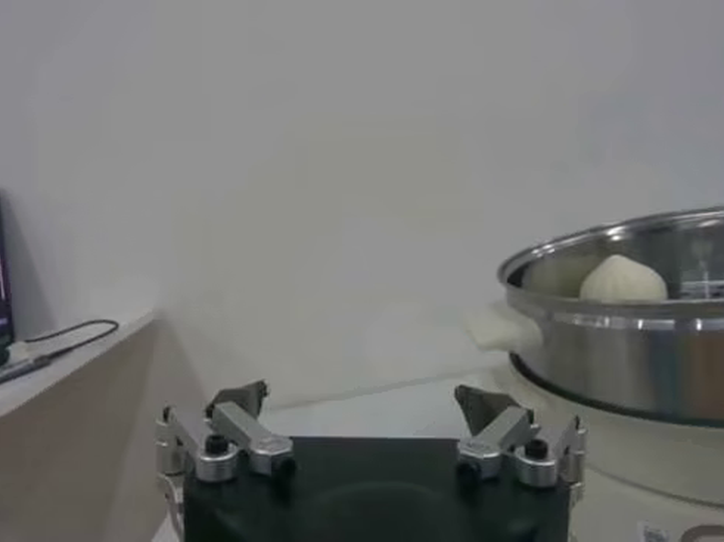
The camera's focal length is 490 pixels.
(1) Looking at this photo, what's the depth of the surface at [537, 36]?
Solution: 26.4 inches
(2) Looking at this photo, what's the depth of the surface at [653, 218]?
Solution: 19.0 inches
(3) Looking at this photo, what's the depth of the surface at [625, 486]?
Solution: 13.1 inches
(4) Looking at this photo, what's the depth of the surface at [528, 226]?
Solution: 27.8 inches
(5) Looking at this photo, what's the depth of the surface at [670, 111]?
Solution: 26.2 inches
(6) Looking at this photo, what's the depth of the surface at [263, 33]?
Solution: 27.7 inches
